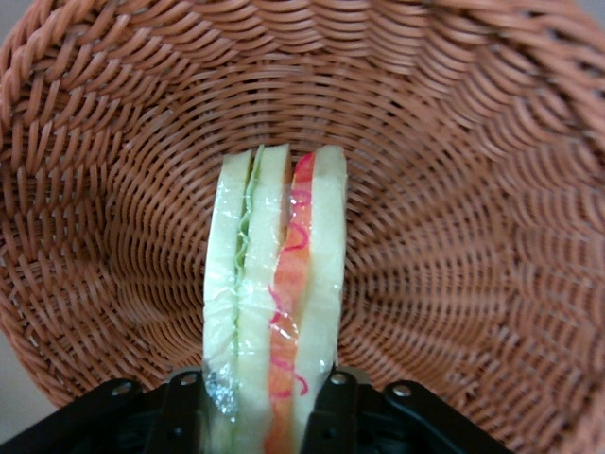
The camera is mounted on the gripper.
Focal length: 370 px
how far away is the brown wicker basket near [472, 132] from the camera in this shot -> That's 15.3 centimetres.
